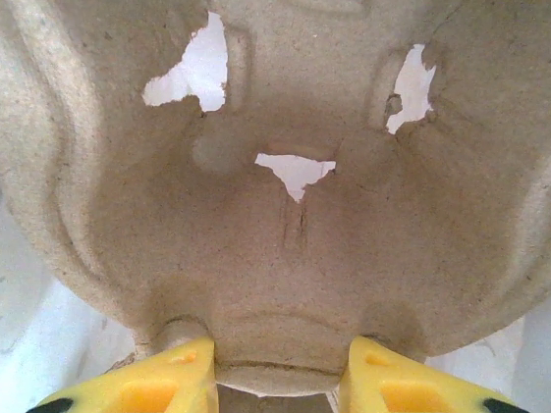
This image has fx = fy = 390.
### Looking at this photo, would you say the spot at pixel (277, 269) is nearer to the camera than the spot at pixel (89, 397)? Yes or no?
no

### Estimate the camera's range to the spot at pixel (127, 269). Report lengths in centimetres.
The spot at pixel (127, 269) sits about 8.8 centimeters away.

### How far from the camera would you say the spot at pixel (233, 297) is (centimetres)?
About 8.8 centimeters.

### i need the depth for the spot at pixel (440, 293)
Report lengths in centimetres.
Looks like 8.9 centimeters.

### From the camera, how far is the spot at pixel (441, 324) (centimetres)?
That's 8.8 centimeters.

### What's the z-distance of the spot at pixel (365, 298) from the camera (centimetres)?
9.2 centimeters.

